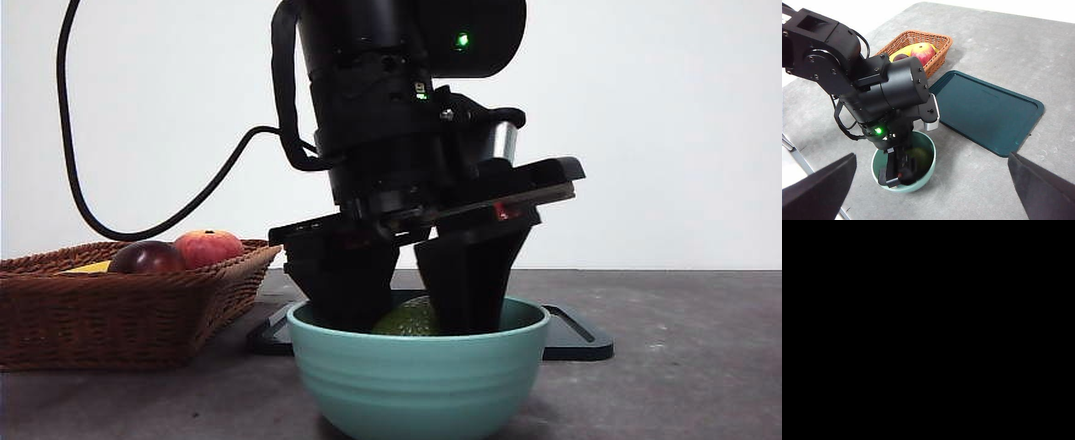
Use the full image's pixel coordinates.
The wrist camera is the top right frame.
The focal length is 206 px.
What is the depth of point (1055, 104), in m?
0.451
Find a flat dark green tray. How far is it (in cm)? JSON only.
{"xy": [988, 112], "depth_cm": 46.9}
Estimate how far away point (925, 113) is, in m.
0.301
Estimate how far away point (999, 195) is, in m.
0.352
